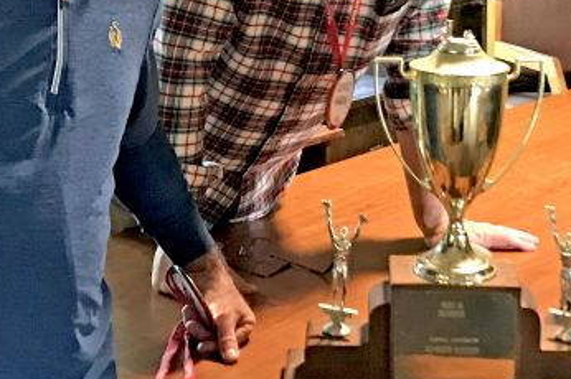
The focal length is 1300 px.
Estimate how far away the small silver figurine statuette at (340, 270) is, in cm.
153.4
